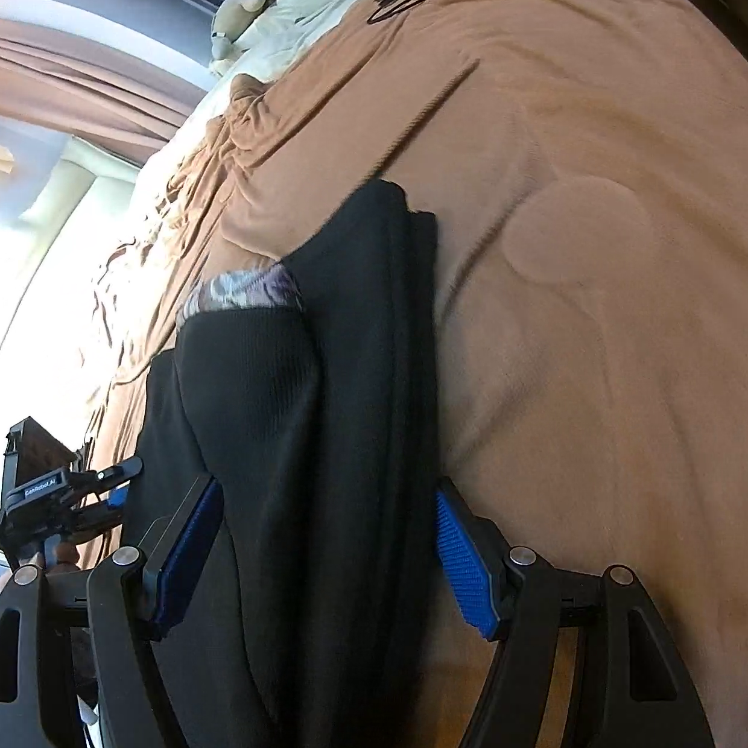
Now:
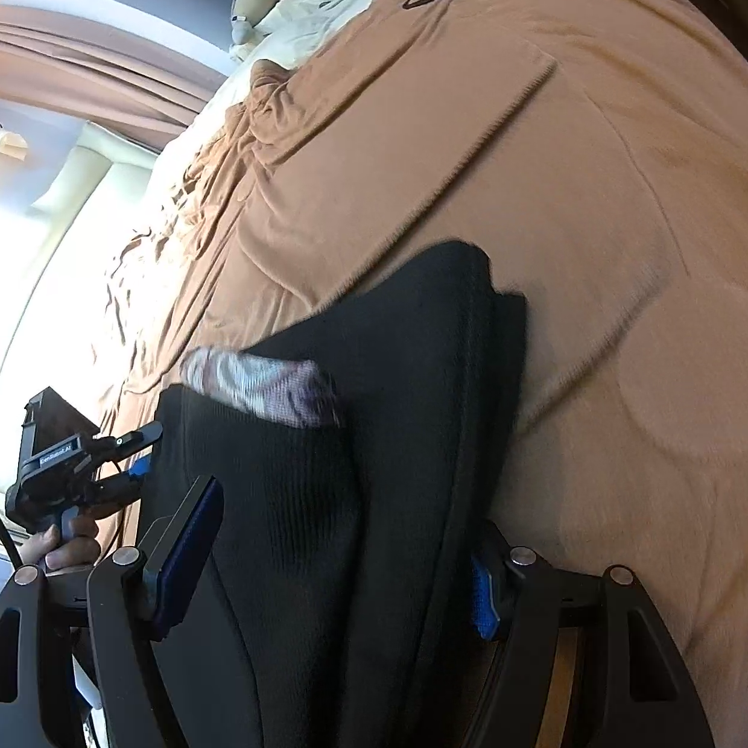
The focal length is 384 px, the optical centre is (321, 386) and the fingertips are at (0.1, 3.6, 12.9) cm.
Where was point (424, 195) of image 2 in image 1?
[369, 168]
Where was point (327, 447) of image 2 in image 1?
[292, 324]
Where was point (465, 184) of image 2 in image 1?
[399, 156]
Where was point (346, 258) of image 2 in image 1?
[310, 224]
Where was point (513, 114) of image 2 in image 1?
[440, 102]
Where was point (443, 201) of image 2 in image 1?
[383, 170]
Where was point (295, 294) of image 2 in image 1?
[271, 257]
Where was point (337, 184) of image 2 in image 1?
[305, 174]
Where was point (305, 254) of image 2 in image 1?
[279, 229]
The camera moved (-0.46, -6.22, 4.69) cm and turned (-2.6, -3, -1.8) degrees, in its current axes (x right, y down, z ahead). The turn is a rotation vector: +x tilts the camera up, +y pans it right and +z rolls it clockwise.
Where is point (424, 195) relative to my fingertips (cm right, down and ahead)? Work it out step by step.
Same point in image 1: (369, 168)
Lens distortion: too large to triangulate
Depth ≈ 19.8 cm
Right of the camera ≈ 6.0 cm
Down from the camera ≈ -11.2 cm
From the fingertips = (right, down, depth) − fingertips = (6.0, -11.2, 19.8) − (0.1, 3.6, 12.9) = (5.9, -14.8, 6.9) cm
If I closed now, would that point be between the fingertips? no
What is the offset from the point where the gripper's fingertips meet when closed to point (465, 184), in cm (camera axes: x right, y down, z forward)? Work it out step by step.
Same point in image 1: (399, 156)
Lens distortion: too large to triangulate
Depth ≈ 17.7 cm
Right of the camera ≈ 7.9 cm
Down from the camera ≈ -11.0 cm
From the fingertips = (right, down, depth) − fingertips = (7.9, -11.0, 17.7) − (0.1, 3.6, 12.9) = (7.8, -14.6, 4.8) cm
If I closed now, would that point be between the fingertips? no
